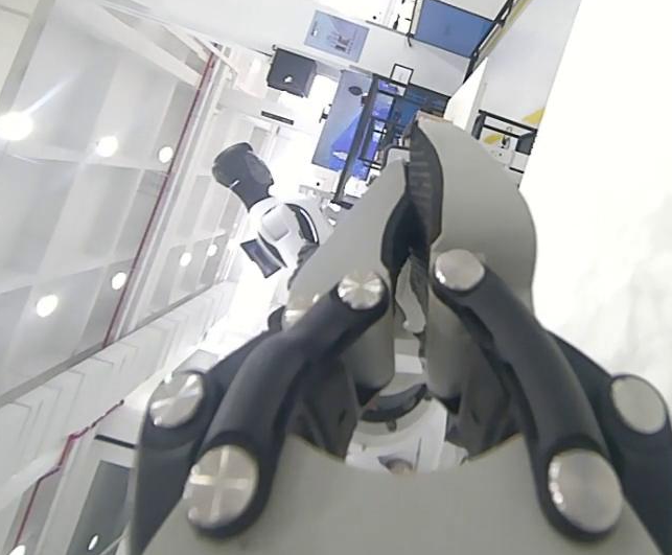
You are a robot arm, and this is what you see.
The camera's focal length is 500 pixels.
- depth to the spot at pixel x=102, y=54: 5.5 m.
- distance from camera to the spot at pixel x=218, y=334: 7.8 m.
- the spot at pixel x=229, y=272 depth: 7.7 m.
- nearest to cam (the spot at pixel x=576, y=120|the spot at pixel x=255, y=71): The spot at pixel x=576, y=120.
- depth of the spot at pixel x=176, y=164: 6.9 m.
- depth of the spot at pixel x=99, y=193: 6.3 m.
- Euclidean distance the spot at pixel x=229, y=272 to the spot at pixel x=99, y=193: 2.2 m.
